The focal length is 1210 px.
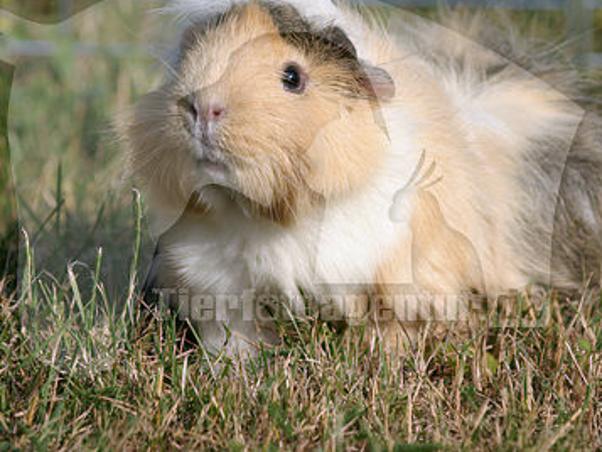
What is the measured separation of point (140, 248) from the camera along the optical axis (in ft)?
9.23

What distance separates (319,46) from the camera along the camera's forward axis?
2457 mm

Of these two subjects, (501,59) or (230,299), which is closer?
(230,299)

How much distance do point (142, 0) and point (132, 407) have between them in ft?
4.45

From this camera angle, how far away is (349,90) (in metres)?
2.46

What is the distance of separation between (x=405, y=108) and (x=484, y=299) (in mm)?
528

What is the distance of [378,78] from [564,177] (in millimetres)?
794

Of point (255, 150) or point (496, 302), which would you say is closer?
point (255, 150)

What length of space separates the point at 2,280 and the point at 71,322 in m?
0.33

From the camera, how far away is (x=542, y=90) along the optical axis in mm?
3104

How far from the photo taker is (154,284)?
2.82 m

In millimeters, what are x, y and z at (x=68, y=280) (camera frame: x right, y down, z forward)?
(-545, 128, 2824)

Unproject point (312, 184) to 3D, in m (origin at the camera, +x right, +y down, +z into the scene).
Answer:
(0.02, -0.08, 2.38)

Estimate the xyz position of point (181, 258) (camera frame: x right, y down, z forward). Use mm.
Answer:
(-256, 70, 2583)

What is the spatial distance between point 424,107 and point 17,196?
0.99m

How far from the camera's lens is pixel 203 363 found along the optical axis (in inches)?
102

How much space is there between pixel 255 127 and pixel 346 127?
21 centimetres

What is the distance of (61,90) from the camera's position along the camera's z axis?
13.5ft

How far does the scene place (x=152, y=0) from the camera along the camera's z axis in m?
3.08

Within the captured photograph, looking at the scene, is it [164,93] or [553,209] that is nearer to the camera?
[164,93]

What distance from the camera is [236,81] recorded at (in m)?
2.35
